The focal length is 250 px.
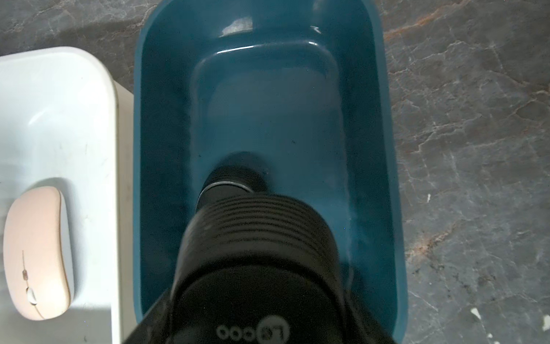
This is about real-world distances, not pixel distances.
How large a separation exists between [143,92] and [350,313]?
167mm

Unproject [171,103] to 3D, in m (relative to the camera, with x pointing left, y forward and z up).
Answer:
(0.084, 0.192, 0.052)

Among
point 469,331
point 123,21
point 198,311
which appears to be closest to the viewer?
point 198,311

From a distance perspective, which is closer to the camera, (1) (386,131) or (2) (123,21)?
(1) (386,131)

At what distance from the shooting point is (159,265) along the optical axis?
0.566ft

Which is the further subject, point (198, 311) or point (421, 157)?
point (421, 157)

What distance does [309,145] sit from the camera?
21.0cm

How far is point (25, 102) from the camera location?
203 mm

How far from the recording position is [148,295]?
0.522 feet

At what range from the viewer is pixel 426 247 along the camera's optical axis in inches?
8.07

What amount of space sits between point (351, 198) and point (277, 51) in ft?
0.442

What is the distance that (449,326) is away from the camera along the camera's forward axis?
20.2 cm

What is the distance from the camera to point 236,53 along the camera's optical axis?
21.7cm

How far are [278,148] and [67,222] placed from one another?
0.693ft

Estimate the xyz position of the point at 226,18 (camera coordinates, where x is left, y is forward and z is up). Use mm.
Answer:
(39, 185, 113)

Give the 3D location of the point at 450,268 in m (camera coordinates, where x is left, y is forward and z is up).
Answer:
(-0.137, 0.203, -0.070)

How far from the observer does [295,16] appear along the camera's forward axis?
0.190 meters

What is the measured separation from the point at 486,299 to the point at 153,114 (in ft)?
0.924

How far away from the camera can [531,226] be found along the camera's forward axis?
0.200m

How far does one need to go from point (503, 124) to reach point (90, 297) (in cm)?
38.2

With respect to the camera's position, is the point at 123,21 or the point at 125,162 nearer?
the point at 125,162

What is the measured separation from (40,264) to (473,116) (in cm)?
37.9

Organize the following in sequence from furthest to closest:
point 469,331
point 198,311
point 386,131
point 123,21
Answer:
1. point 123,21
2. point 469,331
3. point 386,131
4. point 198,311
